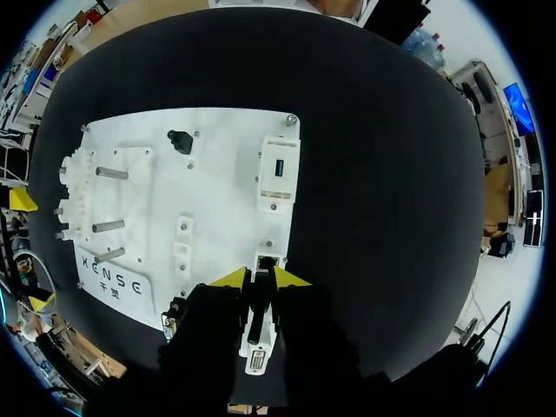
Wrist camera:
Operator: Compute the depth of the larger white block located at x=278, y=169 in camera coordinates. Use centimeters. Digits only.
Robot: 13
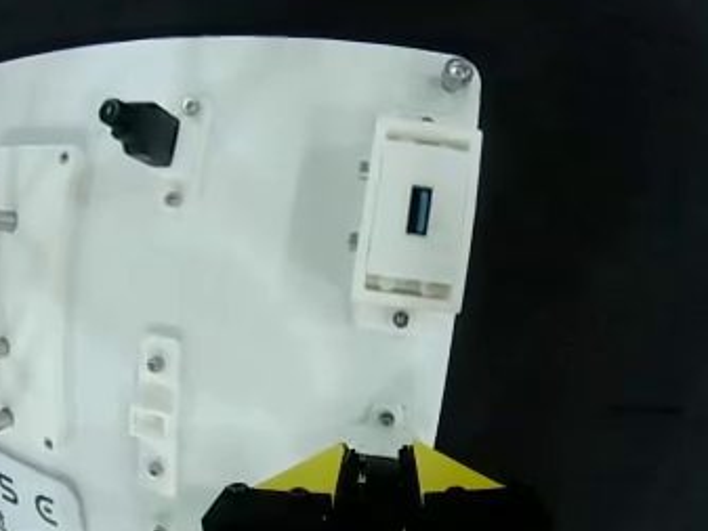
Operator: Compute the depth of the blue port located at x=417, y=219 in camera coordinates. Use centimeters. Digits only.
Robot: 11
